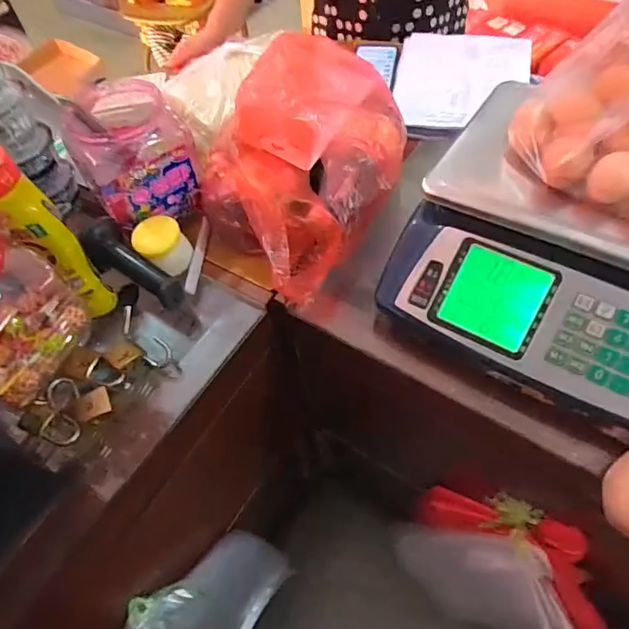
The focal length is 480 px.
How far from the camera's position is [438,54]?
0.830 meters

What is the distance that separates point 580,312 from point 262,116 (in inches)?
16.99

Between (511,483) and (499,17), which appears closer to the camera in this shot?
(511,483)

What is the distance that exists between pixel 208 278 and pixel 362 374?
1.741 feet

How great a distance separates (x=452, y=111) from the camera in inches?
29.29

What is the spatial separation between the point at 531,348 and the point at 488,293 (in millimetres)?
70

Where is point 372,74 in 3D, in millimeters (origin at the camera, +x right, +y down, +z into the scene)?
(81, -333, 664)

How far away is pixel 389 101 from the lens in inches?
25.31

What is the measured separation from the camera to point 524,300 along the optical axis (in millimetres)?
486

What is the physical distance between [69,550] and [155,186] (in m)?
0.422

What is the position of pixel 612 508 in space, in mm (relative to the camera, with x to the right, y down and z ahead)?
(254, 165, 408)

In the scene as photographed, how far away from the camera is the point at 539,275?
1.577 feet

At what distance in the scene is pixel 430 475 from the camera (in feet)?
3.375

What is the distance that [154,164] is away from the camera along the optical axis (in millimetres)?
578

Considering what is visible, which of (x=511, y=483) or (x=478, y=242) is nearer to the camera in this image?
(x=478, y=242)

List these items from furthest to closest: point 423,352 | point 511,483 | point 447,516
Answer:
point 511,483
point 447,516
point 423,352

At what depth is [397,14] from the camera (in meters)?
0.930

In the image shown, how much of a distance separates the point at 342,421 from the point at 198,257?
0.585 metres

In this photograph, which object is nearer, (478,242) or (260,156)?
(478,242)

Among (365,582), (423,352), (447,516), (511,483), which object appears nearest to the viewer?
(423,352)

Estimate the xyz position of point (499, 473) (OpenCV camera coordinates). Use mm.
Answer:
(382, 328, 987)

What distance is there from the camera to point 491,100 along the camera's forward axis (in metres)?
0.590

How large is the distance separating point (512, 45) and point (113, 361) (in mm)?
825
